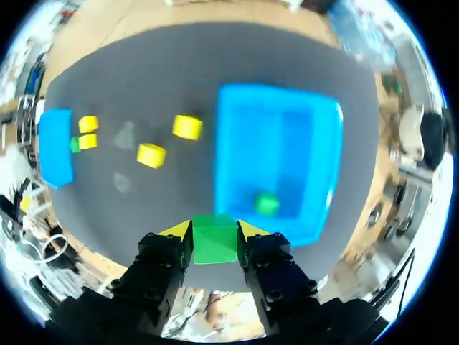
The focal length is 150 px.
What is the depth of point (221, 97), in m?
0.162
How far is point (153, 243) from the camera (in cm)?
7.6
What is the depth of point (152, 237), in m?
0.081
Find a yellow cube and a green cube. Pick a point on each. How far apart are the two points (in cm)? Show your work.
Yellow cube: pixel (187, 127), depth ≈ 21.5 cm
Green cube: pixel (267, 203), depth ≈ 24.6 cm
Gap in the image plane ≈ 17.5 cm
Depth gap = 24.6 - 21.5 = 3.1 cm
Straight-line distance = √(gap in the image plane² + depth gap²) = √(17.5² + 3.1²) = 17.8 cm
